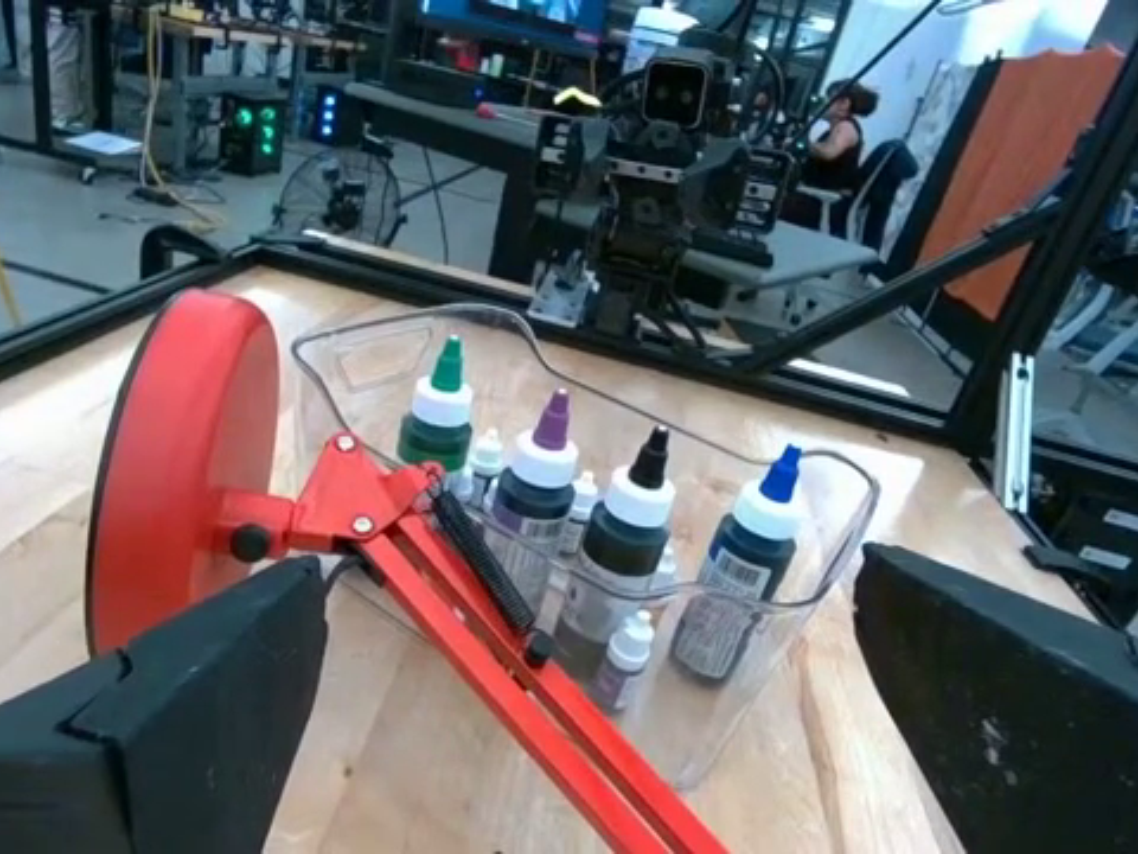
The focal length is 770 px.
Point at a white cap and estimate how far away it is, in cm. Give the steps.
Position in the image: (631, 644)
Edges: (618, 668), (651, 618)
Size in the image = sqrt((651 - 618)^2 + (668 - 618)^2) = 60 px
Actual size ≈ 2.5 cm
Distance from the camera = focal length * actual size / size in the image = 770 * 2.5 / 60 = 32.1 cm
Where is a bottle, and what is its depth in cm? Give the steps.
Position in the image: (752, 549)
Edges: (712, 545), (782, 580)
Size in the image = sqrt((782 - 712)^2 + (580 - 545)^2) = 78 px
Actual size ≈ 3.5 cm
Distance from the camera = focal length * actual size / size in the image = 770 * 3.5 / 78 = 34.6 cm
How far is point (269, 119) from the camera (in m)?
4.555
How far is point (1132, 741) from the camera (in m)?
0.063
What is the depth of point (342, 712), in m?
0.305
